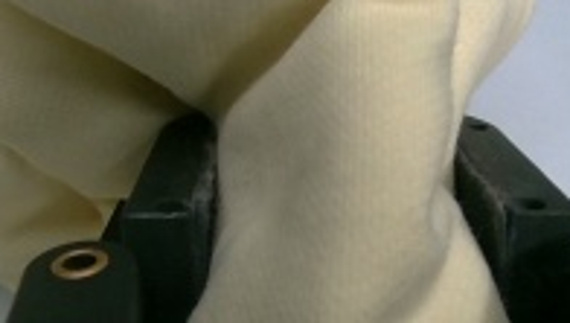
Is the garment at 330,295 nearer than 2.5 cm to the camera or not? Nope.
How far is the point at 82,205 from me, looking through this camera, in cm? Around 11 cm.
What's the distance from my viewpoint to the point at 434,10, in cm? Around 7 cm.
